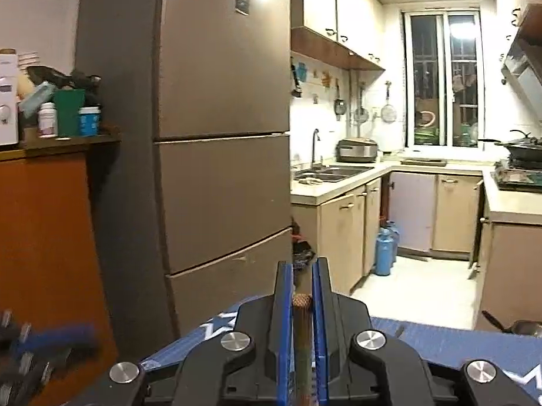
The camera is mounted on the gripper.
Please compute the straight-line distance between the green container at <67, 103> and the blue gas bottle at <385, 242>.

About 2340 mm, straight-line.

